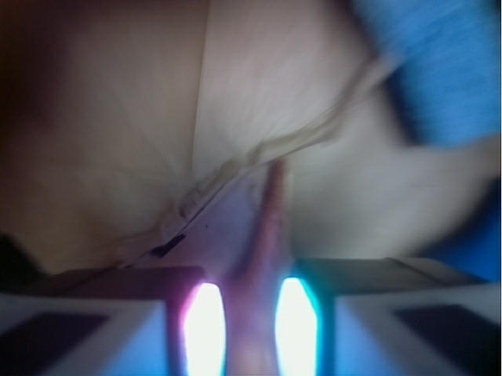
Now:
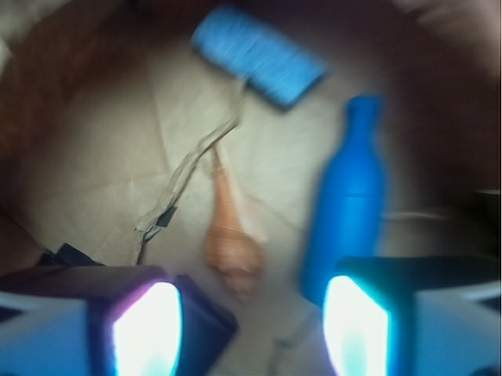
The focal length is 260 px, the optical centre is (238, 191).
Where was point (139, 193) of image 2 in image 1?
[131, 196]
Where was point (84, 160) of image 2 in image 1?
[55, 108]
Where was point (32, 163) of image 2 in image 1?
out of view
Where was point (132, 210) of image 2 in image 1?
[114, 218]
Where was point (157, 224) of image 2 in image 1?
[147, 251]
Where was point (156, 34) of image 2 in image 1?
out of view
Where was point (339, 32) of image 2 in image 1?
out of view
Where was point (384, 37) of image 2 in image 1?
out of view
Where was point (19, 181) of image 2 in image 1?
out of view
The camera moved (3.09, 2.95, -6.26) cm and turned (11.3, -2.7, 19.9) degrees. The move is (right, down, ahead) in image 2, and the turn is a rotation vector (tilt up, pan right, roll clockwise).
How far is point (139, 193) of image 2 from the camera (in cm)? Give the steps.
In image 1: (131, 196)
Lens distortion: small
With the camera's turn undone = (131, 196) rotated by (-11.3, 2.7, -19.9) degrees = (158, 282)
Disparity in y = 282 - 193 = 89 px
Pixels from centre = 282 - 191 = 91 px
Depth = (focal length * move down - pixels from centre * move ahead) / disparity = (260 * 2.95 - 91 * (-6.26)) / 89 = (767 - (-569.66)) / 89 = 1336.66 / 89 = 15.0 cm
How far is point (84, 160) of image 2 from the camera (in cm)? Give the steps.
In image 1: (55, 108)
Lens distortion: too large to triangulate
Depth ~ 15.2 cm
